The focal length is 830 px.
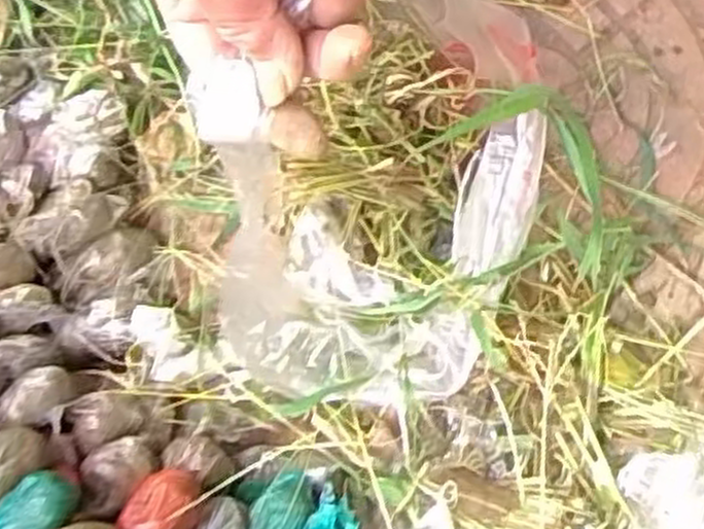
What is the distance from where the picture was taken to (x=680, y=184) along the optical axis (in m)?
0.567

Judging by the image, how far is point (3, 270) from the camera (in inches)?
24.77

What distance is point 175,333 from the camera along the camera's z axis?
1.979 feet

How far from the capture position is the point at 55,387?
1.839 ft

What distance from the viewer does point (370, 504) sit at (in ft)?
1.926

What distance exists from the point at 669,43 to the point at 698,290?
0.637 ft

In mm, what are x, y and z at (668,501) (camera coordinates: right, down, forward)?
(202, 151, 521)

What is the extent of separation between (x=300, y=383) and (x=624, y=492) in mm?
213

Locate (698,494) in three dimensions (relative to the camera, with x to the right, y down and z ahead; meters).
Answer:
(0.220, 0.147, 0.514)

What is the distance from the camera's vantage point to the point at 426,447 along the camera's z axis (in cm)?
57.9

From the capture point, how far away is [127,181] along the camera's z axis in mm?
680

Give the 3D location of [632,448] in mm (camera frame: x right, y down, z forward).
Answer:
(186, 122, 542)

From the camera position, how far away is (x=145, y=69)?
2.200 ft

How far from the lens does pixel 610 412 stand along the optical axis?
535 mm
